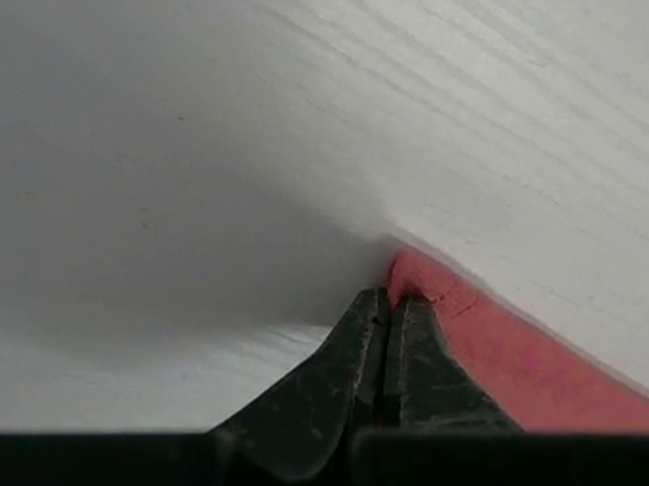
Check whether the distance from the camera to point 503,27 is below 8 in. yes
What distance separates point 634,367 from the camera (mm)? around 178 mm
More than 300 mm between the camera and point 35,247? no
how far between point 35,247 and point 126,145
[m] around 0.024 m
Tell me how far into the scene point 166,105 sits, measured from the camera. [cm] around 12.5 cm
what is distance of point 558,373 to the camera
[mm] around 171 mm
